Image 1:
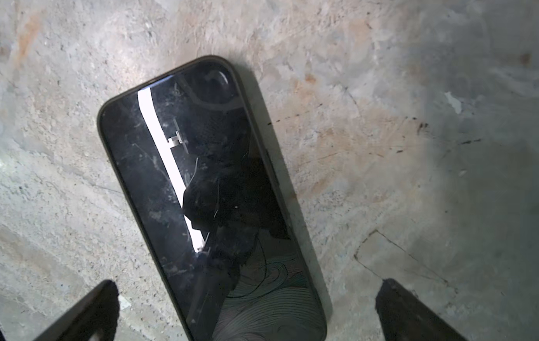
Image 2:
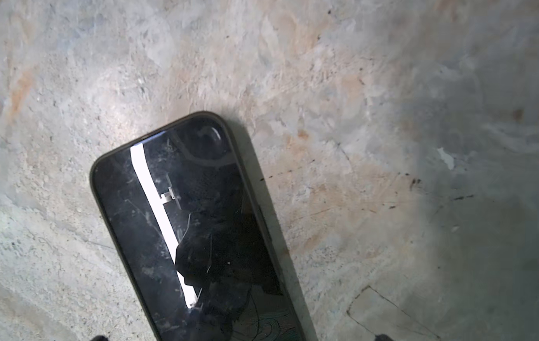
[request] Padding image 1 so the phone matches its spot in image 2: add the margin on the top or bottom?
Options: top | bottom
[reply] top
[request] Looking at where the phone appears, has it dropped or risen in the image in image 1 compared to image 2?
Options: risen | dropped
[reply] risen
